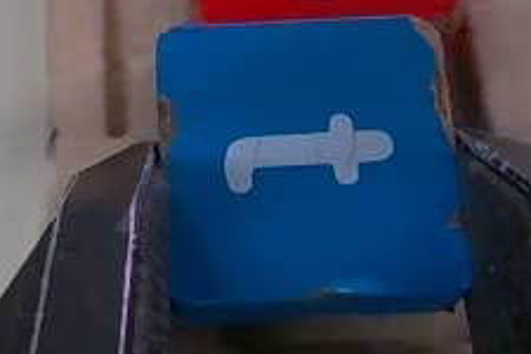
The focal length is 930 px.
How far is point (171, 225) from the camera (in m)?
0.092
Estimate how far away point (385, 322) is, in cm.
10.2
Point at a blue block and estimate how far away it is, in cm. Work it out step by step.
Location: (305, 130)
Opposite edges: (305, 22), (323, 314)
Span in pixels = √((323 - 305)² + (314 - 22)²) = 293 px
Real span ≈ 3.2 cm
Depth = focal length × real span / span in pixels = 930 × 3.2 / 293 = 10.2 cm
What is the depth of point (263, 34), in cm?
10.1
